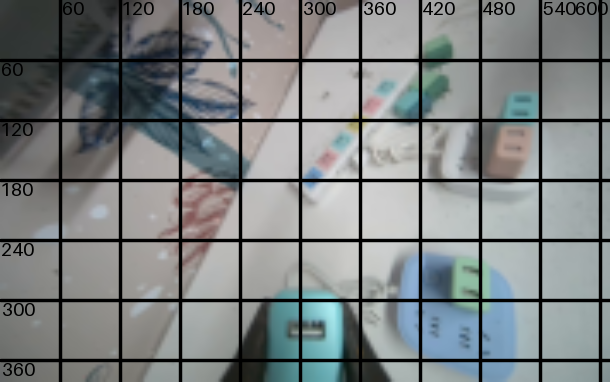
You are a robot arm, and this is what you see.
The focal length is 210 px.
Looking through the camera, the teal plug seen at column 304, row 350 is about 6.9 centimetres away.
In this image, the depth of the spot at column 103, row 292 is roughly 39.7 centimetres.
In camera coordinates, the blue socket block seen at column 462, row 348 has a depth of 20.3 centimetres.
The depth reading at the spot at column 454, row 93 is 35.8 centimetres.
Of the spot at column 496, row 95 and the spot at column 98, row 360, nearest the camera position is the spot at column 496, row 95.
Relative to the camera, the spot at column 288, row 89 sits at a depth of 67.7 centimetres.
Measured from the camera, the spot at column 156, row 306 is 46.7 centimetres away.
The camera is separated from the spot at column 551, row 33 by 32.1 centimetres.
